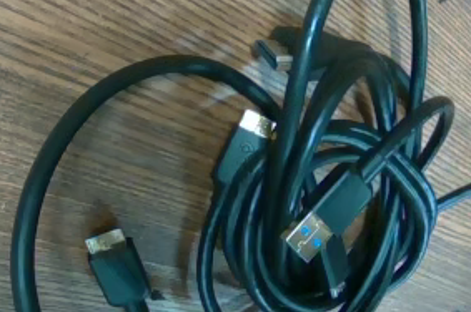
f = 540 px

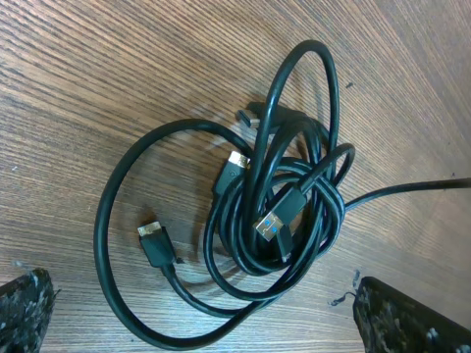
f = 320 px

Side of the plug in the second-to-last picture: left.
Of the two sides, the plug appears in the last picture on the left.
